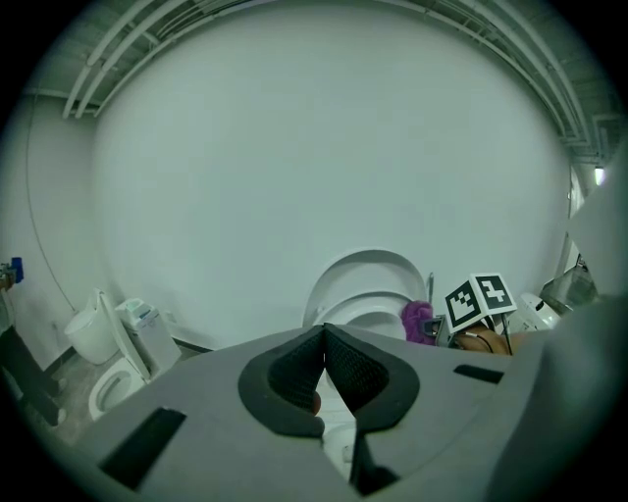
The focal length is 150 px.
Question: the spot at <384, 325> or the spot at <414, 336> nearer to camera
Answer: the spot at <414, 336>

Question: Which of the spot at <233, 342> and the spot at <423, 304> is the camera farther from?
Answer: the spot at <233, 342>

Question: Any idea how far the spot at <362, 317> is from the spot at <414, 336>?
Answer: approx. 6.1 inches

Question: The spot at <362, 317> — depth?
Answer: approx. 15.8 inches

